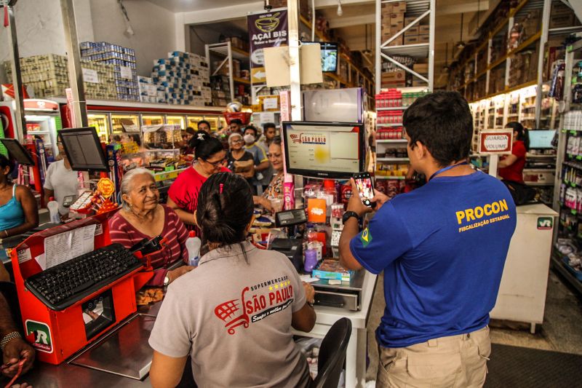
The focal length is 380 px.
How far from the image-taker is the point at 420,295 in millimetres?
1445

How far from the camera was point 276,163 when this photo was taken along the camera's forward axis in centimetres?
396

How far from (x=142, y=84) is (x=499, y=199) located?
7.78 metres

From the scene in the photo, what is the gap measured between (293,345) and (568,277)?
4.06m

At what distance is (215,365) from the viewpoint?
1.25 metres

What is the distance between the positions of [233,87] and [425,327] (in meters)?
10.8

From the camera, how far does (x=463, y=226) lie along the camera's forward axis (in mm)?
1337

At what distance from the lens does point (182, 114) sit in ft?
29.5

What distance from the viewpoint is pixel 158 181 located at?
4.62 m

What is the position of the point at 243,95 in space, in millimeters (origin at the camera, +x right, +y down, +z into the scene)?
(-1465, -3020, 11617)

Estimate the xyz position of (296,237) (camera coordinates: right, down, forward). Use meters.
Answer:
(0.04, 0.28, 2.43)

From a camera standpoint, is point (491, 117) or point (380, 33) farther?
point (491, 117)

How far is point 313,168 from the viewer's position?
2564 mm

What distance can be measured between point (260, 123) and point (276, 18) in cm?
192

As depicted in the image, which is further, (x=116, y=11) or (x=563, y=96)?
(x=116, y=11)

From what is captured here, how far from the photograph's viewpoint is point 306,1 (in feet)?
25.5

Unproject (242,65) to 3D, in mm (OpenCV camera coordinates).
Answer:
(-1694, -4482, 13227)

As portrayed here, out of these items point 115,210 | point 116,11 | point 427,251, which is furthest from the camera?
point 116,11

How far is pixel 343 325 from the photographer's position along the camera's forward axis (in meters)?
1.28

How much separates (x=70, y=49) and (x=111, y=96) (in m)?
4.15

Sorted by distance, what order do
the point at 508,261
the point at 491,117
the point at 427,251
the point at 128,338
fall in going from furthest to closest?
1. the point at 491,117
2. the point at 508,261
3. the point at 128,338
4. the point at 427,251

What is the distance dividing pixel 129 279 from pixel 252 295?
2.71 feet

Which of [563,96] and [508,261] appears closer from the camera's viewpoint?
[508,261]
